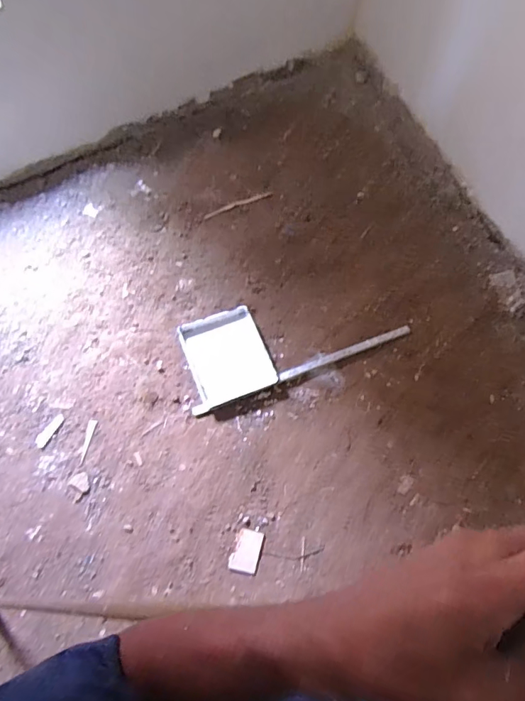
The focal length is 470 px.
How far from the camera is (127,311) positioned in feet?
6.584

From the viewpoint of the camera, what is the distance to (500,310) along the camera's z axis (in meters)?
1.856

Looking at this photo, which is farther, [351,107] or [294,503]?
[351,107]

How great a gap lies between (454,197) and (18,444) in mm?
2098

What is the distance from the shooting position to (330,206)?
7.178ft

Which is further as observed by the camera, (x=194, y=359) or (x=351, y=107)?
(x=351, y=107)

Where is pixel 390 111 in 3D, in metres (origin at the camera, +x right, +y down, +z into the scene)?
(0.677, -1.238, 2.444)

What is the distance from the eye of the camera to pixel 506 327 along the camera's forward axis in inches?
71.74

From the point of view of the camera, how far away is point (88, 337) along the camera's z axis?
1.941m

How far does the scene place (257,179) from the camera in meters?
2.373

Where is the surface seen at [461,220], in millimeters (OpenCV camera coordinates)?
(921, -595, 2108)

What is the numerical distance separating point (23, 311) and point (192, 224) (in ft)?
2.681

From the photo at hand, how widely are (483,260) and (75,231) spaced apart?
184.8 cm

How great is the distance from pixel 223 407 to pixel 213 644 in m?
1.420

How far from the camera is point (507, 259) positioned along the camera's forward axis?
1968mm

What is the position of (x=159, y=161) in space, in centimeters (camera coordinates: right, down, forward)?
(-50.3, -94.5, 244.2)

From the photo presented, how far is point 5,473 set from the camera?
1.617 metres

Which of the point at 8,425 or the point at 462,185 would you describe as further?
the point at 462,185

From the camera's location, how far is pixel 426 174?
2.242 m

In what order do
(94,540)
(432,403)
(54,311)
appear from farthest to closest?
1. (54,311)
2. (432,403)
3. (94,540)

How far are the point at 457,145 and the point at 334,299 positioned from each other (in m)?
1.066

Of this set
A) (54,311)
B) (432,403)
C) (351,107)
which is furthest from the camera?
(351,107)

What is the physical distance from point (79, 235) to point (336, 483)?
1.626m
